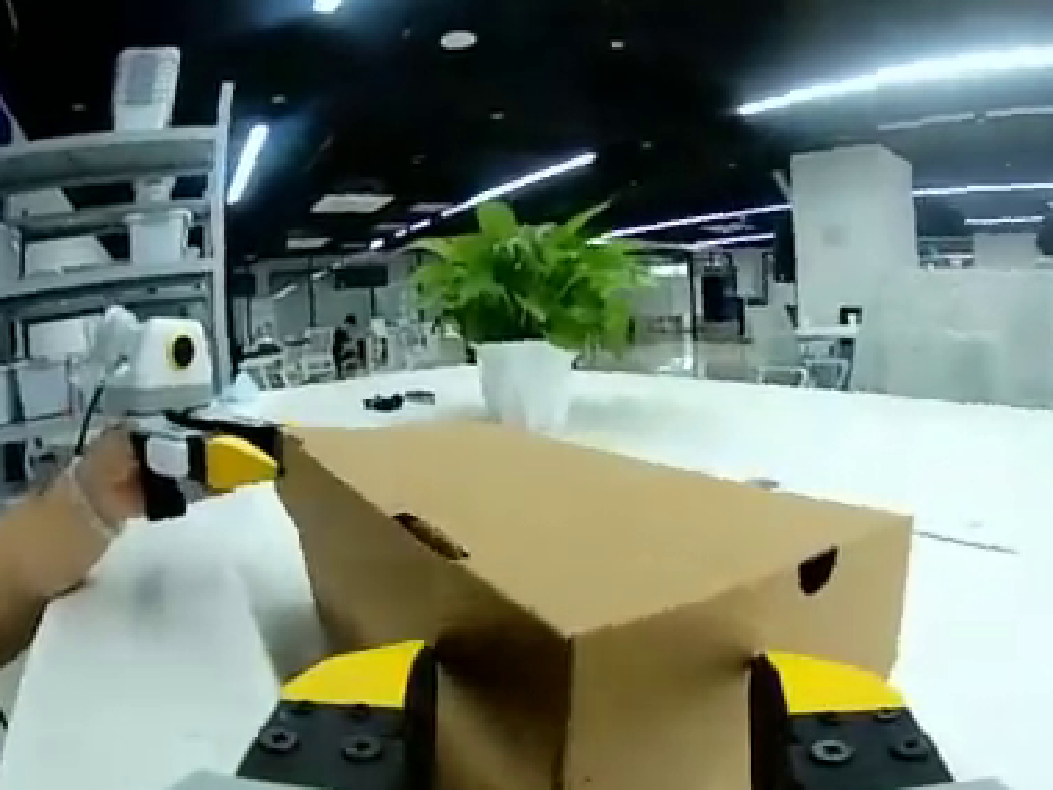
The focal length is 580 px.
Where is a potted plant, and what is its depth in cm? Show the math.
Position in the image: (533, 297)
Endpoints: (472, 346), (629, 247)
Apparent size = √((629 - 472)² + (346 - 247)²) = 186 px
Physical size ≈ 27.9 cm
Depth = focal length · physical size / apparent size = 580 · 27.9 / 186 = 87.0 cm
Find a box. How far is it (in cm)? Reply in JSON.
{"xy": [594, 591], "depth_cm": 10.9}
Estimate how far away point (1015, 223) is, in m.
4.466
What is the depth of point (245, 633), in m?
0.287
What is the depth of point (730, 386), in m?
1.208
